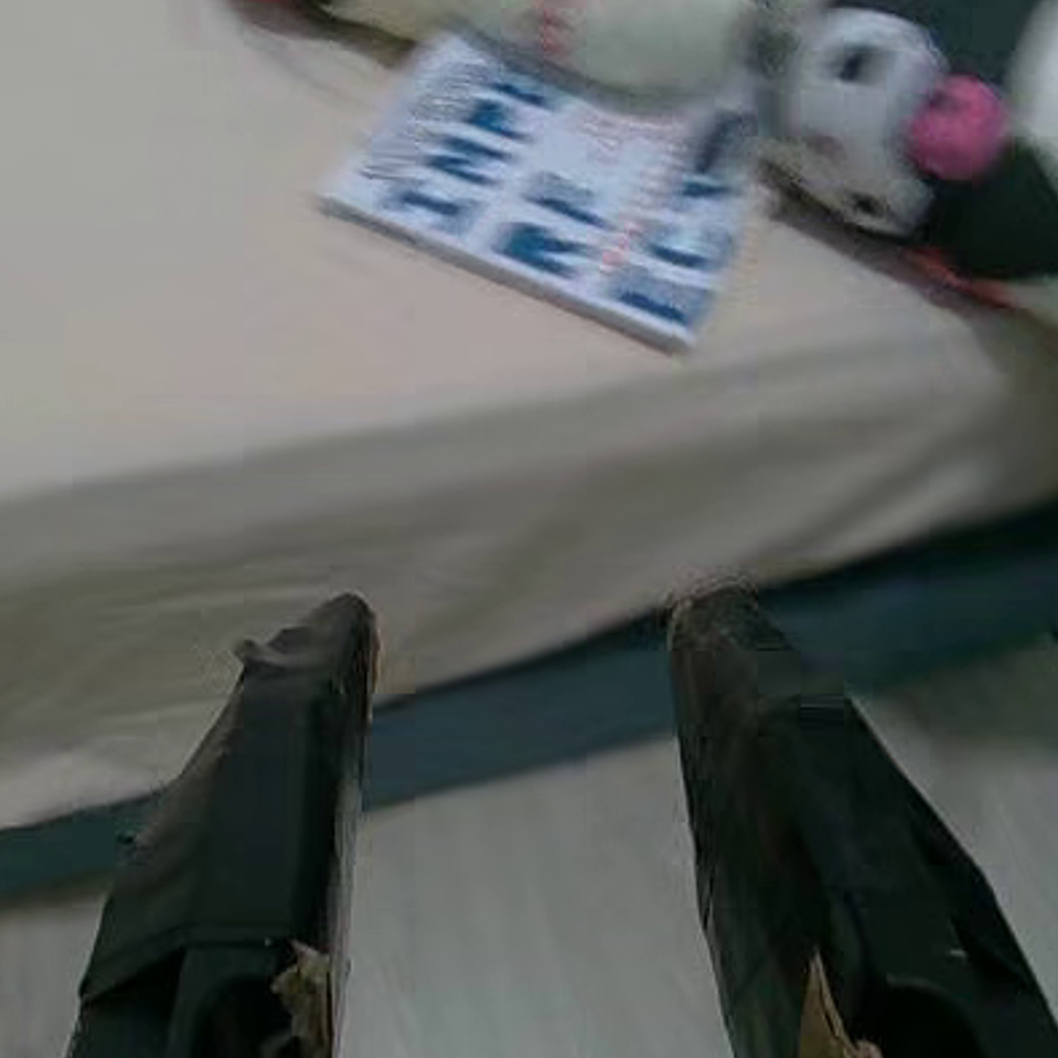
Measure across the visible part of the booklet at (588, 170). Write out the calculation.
Physical size ≈ 20.1 cm
Edges: (398, 92), (740, 233)
Size in the image = sqrt((740 - 398)^2 + (233 - 92)^2) = 370 px
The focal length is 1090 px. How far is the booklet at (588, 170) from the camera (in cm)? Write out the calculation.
Depth = focal length * physical size / size in the image = 1090 * 20.1 / 370 = 59.2 cm
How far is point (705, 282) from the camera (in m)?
0.53
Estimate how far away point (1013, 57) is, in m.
0.47
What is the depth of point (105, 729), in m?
0.62
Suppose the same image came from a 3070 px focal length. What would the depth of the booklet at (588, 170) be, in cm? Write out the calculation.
Depth = focal length * physical size / size in the image = 3070 * 20.1 / 370 = 166.8 cm
